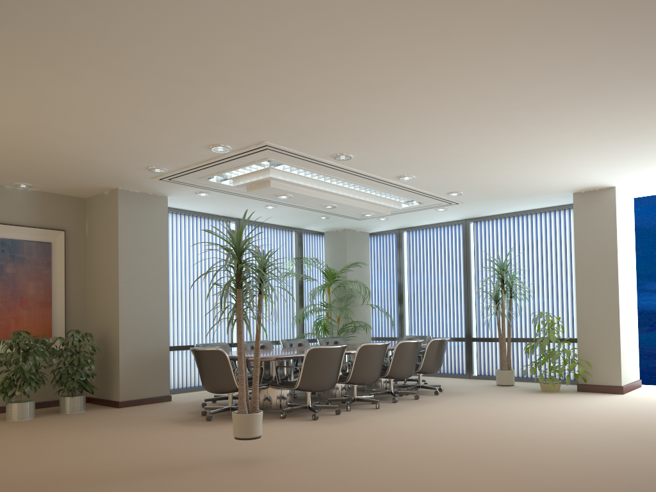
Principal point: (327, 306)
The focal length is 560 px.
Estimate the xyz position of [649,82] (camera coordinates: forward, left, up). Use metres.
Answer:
(4.61, -2.63, 1.83)

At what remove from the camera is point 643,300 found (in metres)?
31.5

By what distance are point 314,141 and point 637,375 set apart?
650 centimetres

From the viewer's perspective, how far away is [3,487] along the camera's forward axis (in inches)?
157

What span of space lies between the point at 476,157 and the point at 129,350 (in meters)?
5.26

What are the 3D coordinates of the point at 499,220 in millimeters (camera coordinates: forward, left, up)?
(10455, -3171, 1581)

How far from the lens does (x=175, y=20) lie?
3545mm

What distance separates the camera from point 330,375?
262 inches

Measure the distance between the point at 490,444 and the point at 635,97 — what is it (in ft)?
10.8

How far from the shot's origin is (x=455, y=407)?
7.30m

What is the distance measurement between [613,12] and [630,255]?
20.1 ft

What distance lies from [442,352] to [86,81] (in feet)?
19.9

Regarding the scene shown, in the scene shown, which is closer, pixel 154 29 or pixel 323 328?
pixel 154 29

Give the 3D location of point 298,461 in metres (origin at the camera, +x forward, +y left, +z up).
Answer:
(4.60, 0.24, -1.26)

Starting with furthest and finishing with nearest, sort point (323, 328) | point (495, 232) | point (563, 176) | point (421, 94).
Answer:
point (323, 328) → point (495, 232) → point (563, 176) → point (421, 94)

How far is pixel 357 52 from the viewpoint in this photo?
402 centimetres

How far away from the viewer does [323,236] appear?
12.2m

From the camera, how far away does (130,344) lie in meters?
7.90

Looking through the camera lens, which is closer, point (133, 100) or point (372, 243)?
point (133, 100)

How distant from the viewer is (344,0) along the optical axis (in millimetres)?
3358

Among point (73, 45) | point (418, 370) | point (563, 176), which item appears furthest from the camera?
point (418, 370)

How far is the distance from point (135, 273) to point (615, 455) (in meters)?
6.32
